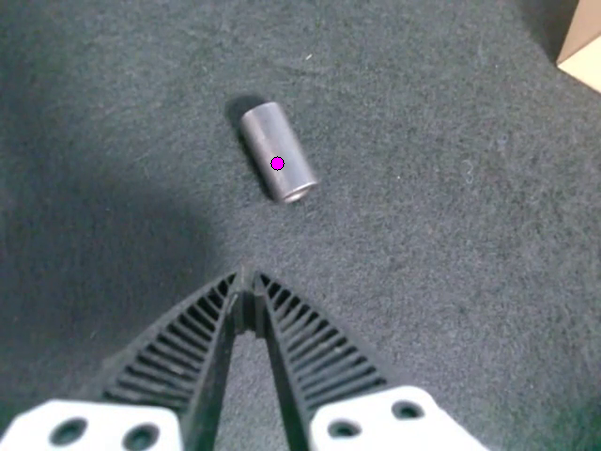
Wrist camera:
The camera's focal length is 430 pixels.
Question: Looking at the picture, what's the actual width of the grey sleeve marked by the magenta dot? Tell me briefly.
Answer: 0.6 inches or so.

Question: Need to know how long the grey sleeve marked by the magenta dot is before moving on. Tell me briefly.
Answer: Somewhere around 1.4 inches.

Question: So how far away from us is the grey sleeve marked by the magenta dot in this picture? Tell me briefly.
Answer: Somewhere near 5.6 inches.

